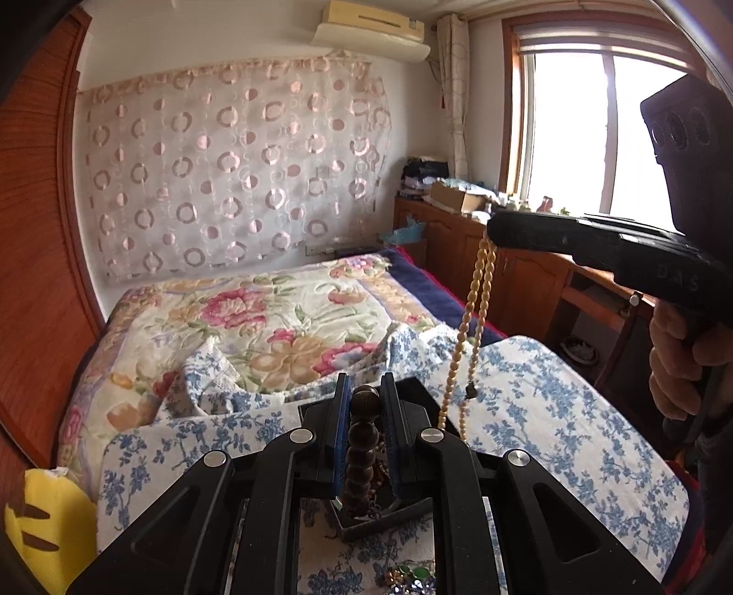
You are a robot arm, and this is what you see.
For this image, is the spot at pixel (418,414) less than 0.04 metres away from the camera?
No
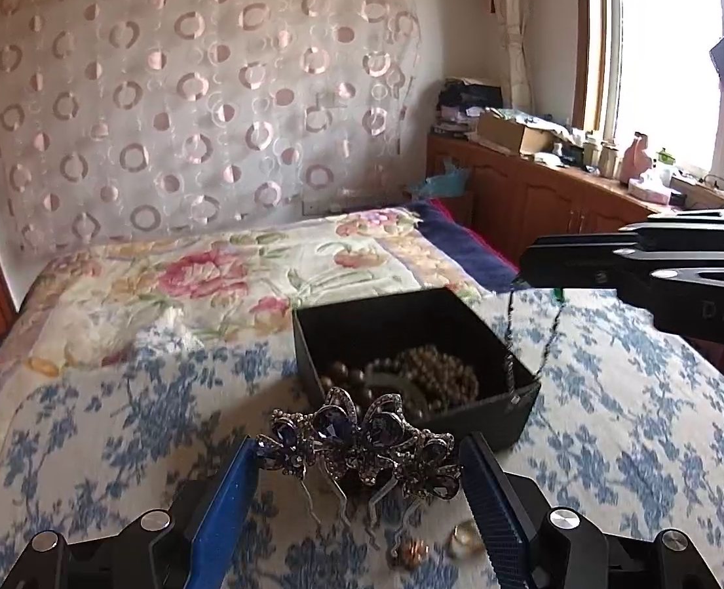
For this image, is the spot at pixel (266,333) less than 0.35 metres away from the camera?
No
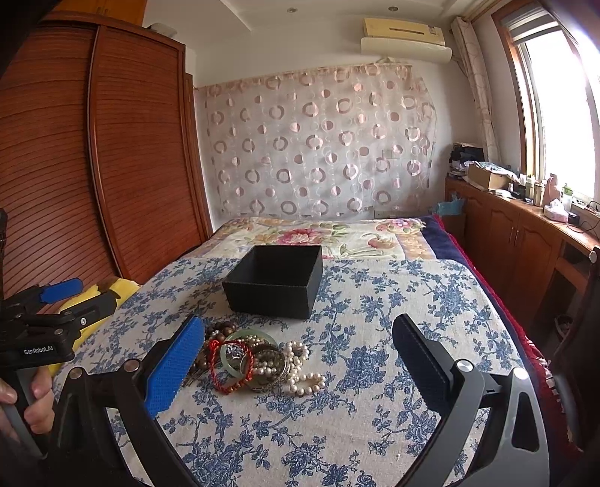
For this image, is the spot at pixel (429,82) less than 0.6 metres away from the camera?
No
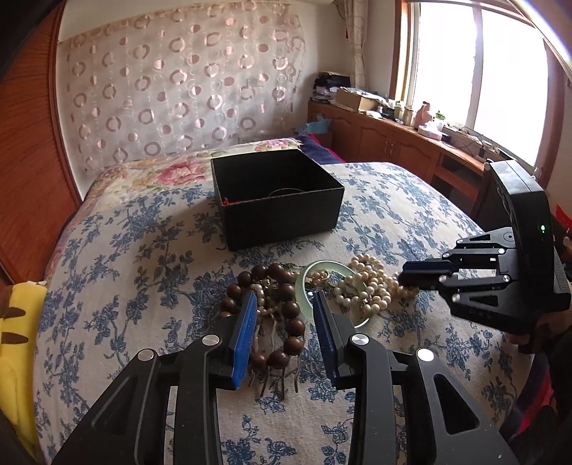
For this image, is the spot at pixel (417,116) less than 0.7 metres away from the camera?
No
